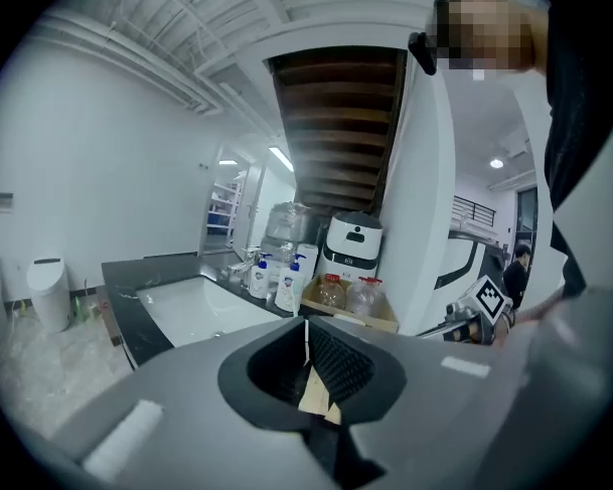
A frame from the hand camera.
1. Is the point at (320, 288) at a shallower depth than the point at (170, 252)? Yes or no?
yes
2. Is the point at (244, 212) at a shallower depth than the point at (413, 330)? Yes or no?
no
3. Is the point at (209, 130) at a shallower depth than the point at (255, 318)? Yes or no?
no
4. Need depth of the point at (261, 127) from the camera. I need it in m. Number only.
2.10
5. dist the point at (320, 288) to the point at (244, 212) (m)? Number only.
2.47
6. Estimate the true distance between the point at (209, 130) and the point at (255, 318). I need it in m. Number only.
2.88
